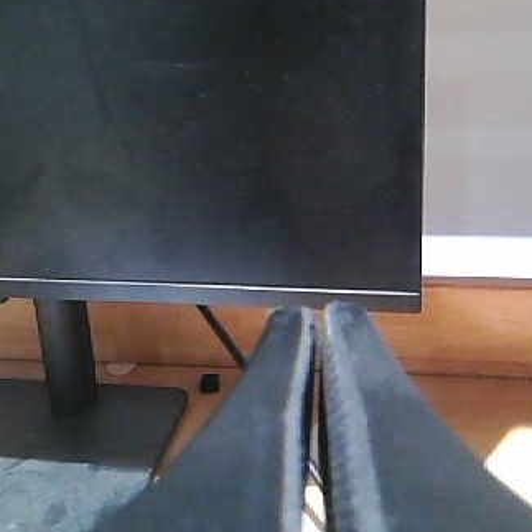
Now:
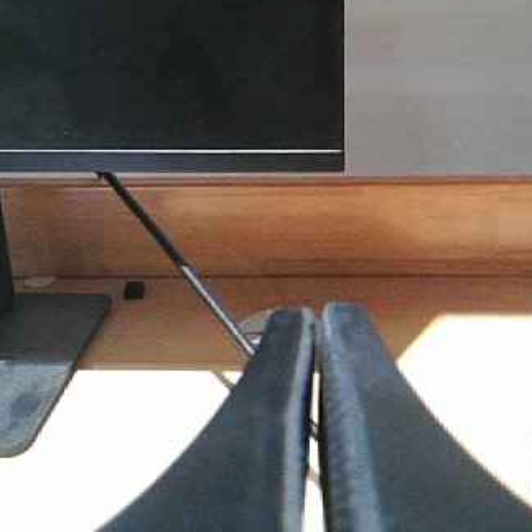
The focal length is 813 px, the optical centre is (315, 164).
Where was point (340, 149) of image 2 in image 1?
[417, 289]
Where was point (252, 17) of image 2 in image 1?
[333, 165]
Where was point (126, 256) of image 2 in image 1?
[202, 345]
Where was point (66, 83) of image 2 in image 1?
[153, 221]
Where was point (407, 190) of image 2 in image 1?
[481, 293]
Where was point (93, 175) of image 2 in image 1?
hidden
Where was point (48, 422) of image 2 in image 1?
out of view
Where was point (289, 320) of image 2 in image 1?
on the gripper
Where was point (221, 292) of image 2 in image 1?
hidden
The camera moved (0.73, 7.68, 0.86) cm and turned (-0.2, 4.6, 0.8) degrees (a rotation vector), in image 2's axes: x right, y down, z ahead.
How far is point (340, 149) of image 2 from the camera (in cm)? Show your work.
Match in image 1: (417, 289)
Lens distortion: small
With the camera's turn undone = (417, 289) rotated by (0.2, -4.6, -0.8) degrees = (353, 284)
Parallax in y = 284 - 149 = 135 px
Pixels from centre = 284 - 164 = 120 px
Depth = (focal length · move down - pixels from centre · move ahead) / parallax = (813 · 7.68 - 120 · 0.86) / 135 = (6243.84 - 103.2) / 135 = 6140.64 / 135 = 45.5 cm
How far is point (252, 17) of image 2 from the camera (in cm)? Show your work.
Match in image 1: (333, 165)
Lens distortion: small
With the camera's turn undone = (333, 165) rotated by (0.2, -4.6, -0.8) degrees = (268, 162)
Parallax in y = 162 - 17 = 145 px
Pixels from centre = 162 - 164 = -2 px
Depth = (focal length · move down - pixels from centre · move ahead) / parallax = (813 · 7.68 - (-2) · 0.86) / 145 = (6243.84 - (-1.72)) / 145 = 6245.56 / 145 = 43.1 cm
